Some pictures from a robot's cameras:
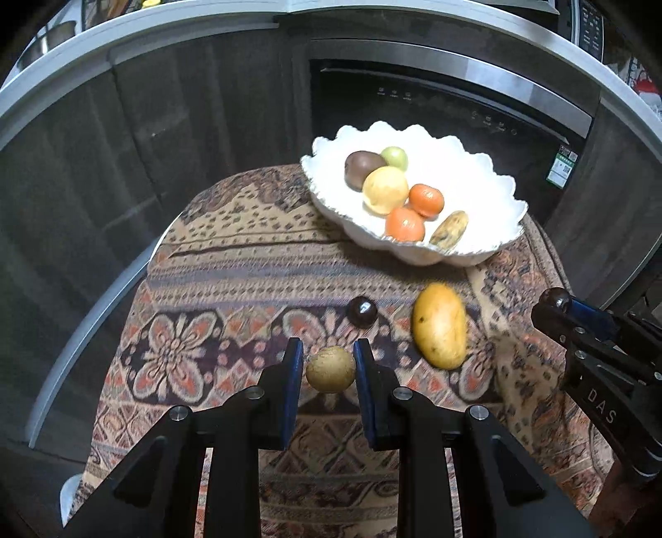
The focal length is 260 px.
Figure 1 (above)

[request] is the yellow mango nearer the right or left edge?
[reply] right
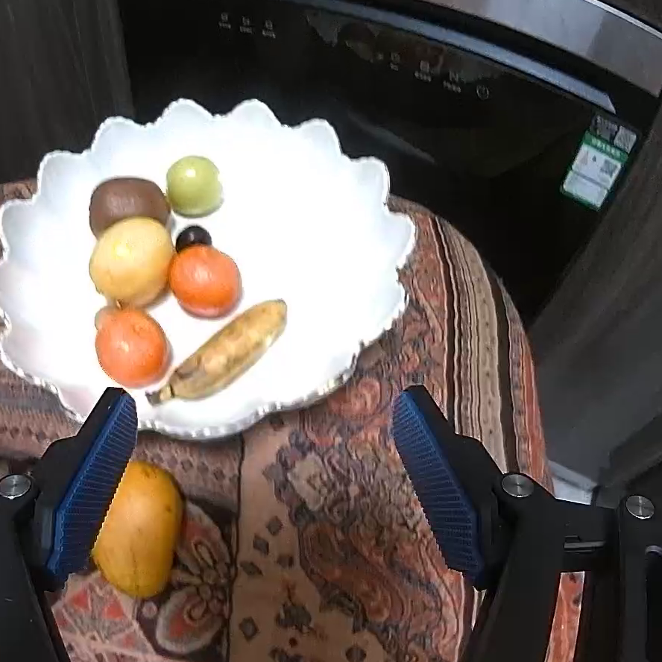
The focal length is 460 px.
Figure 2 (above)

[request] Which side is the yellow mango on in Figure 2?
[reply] left
